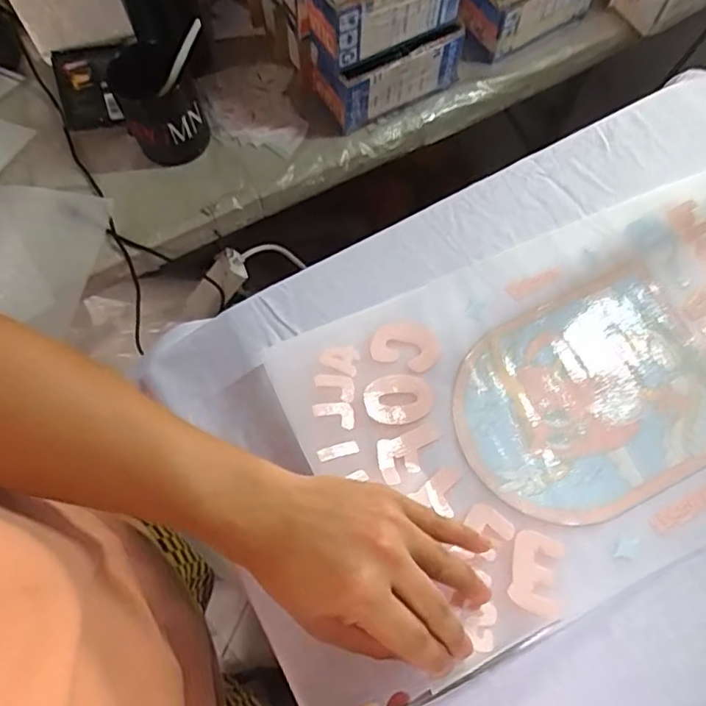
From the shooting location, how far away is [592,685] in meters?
0.36

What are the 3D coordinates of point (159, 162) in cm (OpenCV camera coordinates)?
(-22.2, -21.9, 66.5)

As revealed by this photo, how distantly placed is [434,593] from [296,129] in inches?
21.43

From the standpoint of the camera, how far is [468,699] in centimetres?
35.8

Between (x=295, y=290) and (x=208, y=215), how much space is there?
243mm

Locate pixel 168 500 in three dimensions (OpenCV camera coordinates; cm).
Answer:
(-10.1, 8.0, 31.7)

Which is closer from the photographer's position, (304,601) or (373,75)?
(304,601)

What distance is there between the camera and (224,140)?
66.6cm

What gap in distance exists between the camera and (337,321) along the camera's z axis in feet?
1.42

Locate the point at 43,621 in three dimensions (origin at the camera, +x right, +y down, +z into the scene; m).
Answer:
(-0.143, 0.124, 0.269)

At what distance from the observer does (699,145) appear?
1.658 feet

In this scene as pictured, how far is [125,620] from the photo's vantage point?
34.9 cm

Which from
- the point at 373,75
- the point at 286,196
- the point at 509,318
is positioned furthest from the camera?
the point at 286,196

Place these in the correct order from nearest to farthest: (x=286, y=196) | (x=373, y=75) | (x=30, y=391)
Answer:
(x=30, y=391), (x=373, y=75), (x=286, y=196)

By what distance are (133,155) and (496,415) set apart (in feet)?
1.69

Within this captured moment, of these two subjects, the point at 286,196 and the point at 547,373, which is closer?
the point at 547,373

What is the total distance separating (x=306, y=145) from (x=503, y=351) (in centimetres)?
37.4

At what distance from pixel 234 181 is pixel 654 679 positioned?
0.58 meters

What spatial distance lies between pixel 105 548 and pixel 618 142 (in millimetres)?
517

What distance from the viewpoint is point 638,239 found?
47.2 cm

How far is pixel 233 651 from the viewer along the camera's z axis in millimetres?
1204

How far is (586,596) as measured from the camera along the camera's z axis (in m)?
0.37

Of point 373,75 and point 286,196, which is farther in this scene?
point 286,196
